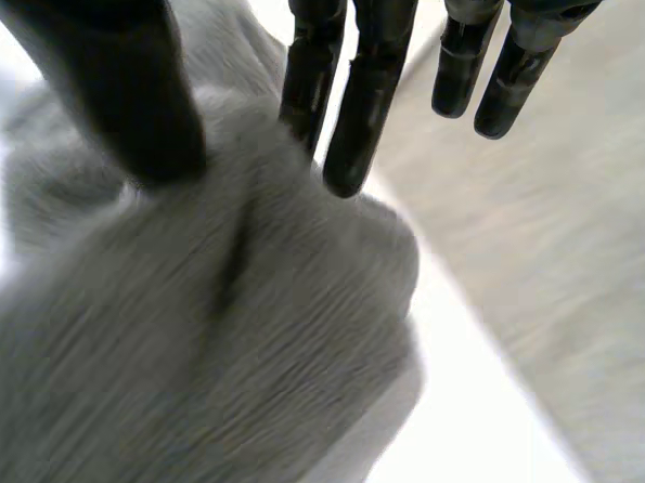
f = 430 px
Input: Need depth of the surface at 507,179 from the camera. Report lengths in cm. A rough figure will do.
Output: 70
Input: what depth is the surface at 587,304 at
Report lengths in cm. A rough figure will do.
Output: 58
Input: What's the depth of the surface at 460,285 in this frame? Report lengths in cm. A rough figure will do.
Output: 73
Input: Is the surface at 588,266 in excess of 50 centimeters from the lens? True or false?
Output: True
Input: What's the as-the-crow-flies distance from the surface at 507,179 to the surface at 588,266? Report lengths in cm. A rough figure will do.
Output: 19
